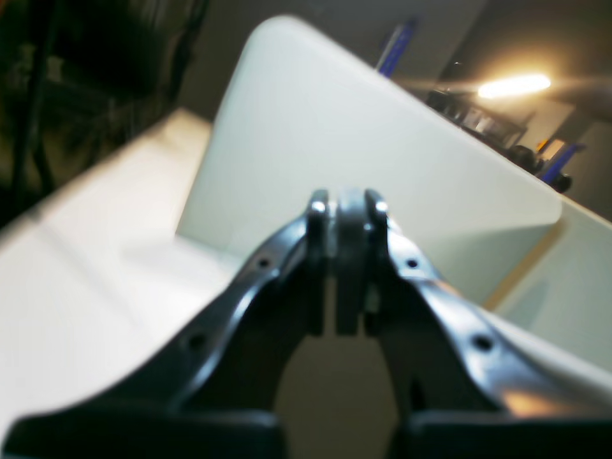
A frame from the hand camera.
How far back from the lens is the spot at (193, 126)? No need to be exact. Maybe 59 inches.
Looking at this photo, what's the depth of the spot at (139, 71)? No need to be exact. Depth: 40 inches.
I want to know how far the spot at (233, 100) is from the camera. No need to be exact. It's roughly 24 inches from the lens.
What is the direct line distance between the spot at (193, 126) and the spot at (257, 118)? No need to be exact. Straight line: 38 inches.
